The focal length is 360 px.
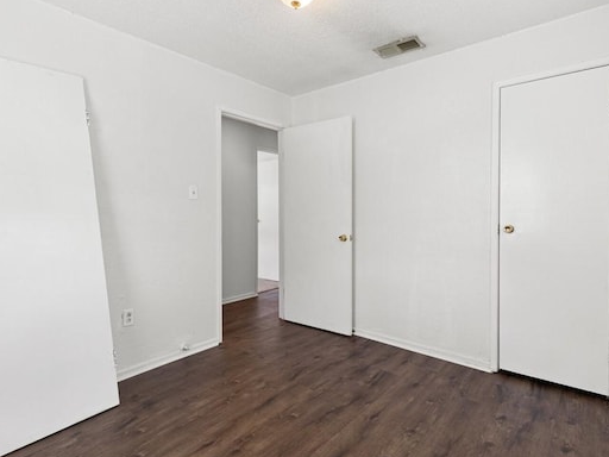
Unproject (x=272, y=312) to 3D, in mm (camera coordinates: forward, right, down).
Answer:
(4300, -374, 1001)

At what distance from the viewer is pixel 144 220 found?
106 inches

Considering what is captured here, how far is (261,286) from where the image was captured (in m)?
5.77

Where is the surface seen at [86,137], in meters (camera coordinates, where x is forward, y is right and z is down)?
(2.29, -1.40, -0.59)

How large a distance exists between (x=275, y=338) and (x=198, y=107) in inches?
86.3

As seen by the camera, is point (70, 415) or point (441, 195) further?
point (441, 195)

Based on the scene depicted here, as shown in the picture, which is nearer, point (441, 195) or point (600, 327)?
point (600, 327)

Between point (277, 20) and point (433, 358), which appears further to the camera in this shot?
point (433, 358)

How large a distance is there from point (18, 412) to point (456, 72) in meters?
3.60

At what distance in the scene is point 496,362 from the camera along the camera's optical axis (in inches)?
105

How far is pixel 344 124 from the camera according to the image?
3.38m

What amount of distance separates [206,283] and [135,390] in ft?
3.16

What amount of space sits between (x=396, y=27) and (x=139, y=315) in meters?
2.78

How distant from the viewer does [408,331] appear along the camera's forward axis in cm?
313

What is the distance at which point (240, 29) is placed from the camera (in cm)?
245

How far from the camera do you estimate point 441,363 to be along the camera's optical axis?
2835mm

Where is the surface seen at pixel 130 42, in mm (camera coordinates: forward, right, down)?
(2582, -1268, -1359)

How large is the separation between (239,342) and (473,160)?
2538 millimetres

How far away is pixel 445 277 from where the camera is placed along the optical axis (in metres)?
2.91

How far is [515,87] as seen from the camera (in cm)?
251

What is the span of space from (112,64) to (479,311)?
3254mm
